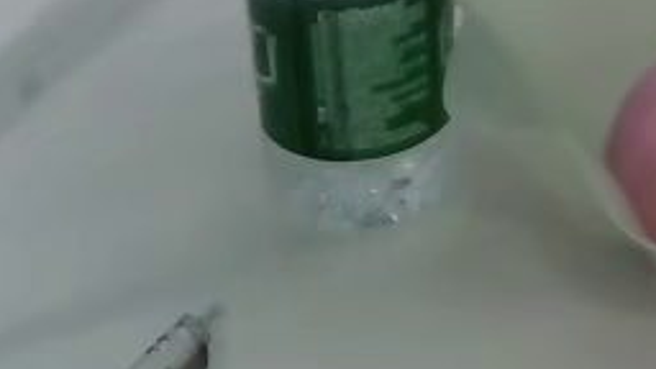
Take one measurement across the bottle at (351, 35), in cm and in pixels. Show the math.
Real size ≈ 5.5 cm
Endpoints: (252, 35), (449, 35)
Size in pixels = 449 − 252 = 197 px
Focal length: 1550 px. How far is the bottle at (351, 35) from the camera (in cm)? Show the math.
Distance = focal length × real size ÷ size in pixels = 1550 × 5.5 ÷ 197 = 43.3 cm
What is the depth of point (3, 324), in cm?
46.1
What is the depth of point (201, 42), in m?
0.57
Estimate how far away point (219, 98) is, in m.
0.54
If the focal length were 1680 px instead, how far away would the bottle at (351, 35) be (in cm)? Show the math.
Distance = focal length × real size ÷ size in pixels = 1680 × 5.5 ÷ 197 = 46.9 cm
